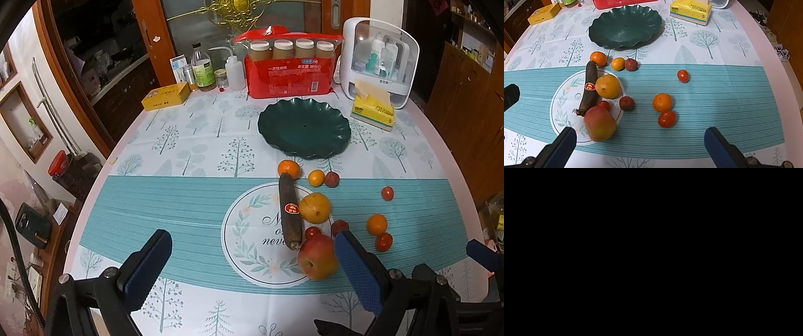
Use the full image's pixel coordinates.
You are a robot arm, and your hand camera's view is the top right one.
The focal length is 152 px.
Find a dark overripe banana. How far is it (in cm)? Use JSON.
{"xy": [589, 84], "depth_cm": 33.3}
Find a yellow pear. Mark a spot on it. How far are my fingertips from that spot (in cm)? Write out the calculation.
Where the fingertips would meet: at (641, 125), depth ~ 12.9 cm
Yellow pear: at (607, 86), depth ~ 31.2 cm
Ahead = object depth - fingertip depth = 31.2 - 12.9 = 18.3 cm
Right of the fingertips ~ -6.9 cm
Down from the fingertips ~ -3.1 cm
Straight-line distance = sqrt(ahead**2 + right**2 + down**2) = sqrt(18.3**2 + (-6.9)**2 + (-3.1)**2) = 19.8 cm
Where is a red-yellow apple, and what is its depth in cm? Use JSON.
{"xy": [599, 124], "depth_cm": 25.5}
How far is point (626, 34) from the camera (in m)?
0.460
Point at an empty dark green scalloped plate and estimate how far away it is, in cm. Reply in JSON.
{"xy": [625, 27], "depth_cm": 48.1}
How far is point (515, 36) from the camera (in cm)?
113.2
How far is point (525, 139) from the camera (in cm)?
30.0
